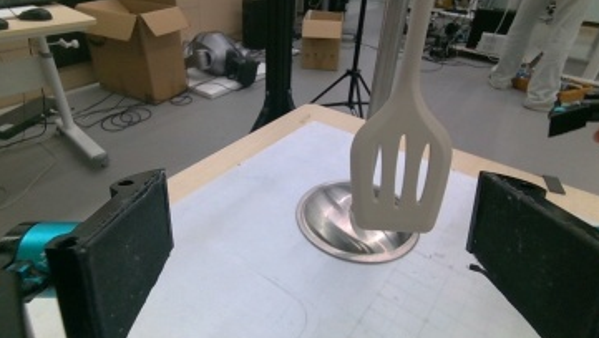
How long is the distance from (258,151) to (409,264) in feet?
0.929

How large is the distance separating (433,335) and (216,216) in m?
0.264

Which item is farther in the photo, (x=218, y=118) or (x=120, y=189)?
(x=218, y=118)

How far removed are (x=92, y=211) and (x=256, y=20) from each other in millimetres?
2264

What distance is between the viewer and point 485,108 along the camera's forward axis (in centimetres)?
237.6

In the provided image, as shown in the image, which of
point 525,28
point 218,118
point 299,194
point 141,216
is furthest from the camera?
point 525,28

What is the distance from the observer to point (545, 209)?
7.5 centimetres

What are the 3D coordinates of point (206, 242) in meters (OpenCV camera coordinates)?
(-0.105, 0.083, 0.399)

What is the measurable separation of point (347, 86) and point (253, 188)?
81.51 inches

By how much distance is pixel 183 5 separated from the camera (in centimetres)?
271.1

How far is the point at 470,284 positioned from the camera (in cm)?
37.3

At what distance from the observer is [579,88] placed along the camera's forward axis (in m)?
2.597

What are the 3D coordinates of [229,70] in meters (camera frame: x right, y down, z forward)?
(-0.482, -0.679, 2.460)

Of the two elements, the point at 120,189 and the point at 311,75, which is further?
the point at 311,75

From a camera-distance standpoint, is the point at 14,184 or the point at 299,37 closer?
the point at 14,184

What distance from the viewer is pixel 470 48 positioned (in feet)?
10.646

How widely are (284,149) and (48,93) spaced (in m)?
2.112

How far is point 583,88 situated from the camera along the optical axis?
2604mm

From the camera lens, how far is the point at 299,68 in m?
2.828

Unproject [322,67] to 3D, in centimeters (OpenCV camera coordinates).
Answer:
(17.6, -79.3, 281.5)

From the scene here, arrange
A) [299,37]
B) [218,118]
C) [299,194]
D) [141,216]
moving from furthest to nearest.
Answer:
[299,37]
[218,118]
[299,194]
[141,216]

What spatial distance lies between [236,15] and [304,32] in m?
0.886

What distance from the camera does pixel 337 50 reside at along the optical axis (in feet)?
8.935
